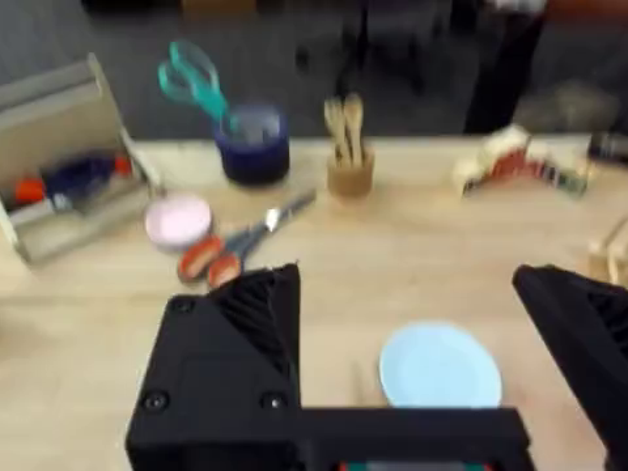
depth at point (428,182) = 66cm
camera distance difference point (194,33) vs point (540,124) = 81cm
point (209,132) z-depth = 218cm
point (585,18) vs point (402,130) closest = point (585,18)
